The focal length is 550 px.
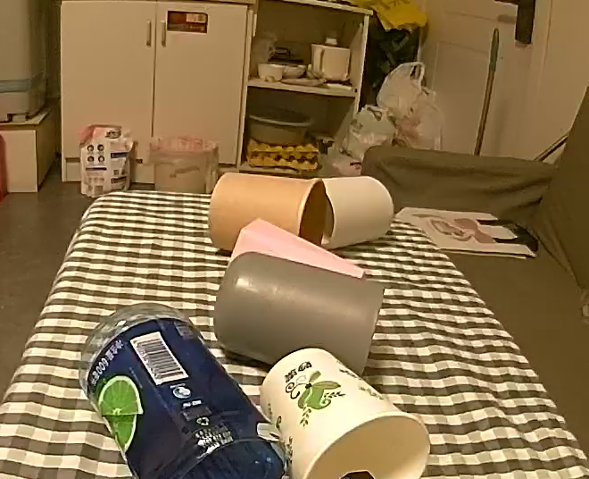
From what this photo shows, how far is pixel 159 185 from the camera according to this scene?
191.8 centimetres

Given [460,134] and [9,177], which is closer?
[9,177]

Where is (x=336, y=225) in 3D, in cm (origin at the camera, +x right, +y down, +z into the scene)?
(4.1, -1.4, 53.0)

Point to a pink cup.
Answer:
(289, 250)

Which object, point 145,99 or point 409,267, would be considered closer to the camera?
point 409,267

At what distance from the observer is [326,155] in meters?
2.334

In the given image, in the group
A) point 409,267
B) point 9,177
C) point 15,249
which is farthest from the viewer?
point 9,177

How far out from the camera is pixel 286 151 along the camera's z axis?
2.287 meters

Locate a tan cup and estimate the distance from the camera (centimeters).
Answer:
[262, 209], 46.7 centimeters

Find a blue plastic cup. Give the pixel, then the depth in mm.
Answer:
[178,420], 217 mm

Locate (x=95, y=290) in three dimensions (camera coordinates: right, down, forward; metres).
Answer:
(-0.157, 0.040, 0.415)

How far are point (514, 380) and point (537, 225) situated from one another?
1.109m

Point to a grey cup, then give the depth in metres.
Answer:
[294, 316], 0.334 metres

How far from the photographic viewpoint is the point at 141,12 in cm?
188.4

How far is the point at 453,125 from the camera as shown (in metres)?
2.123

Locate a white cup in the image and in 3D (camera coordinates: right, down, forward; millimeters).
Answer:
(361, 209), at (69, -31, 555)

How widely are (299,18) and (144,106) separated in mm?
784

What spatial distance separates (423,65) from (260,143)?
0.809 meters

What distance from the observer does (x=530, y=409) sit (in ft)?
1.230

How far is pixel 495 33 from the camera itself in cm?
151.9

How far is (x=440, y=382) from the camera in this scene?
0.390m

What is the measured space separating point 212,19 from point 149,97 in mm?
396
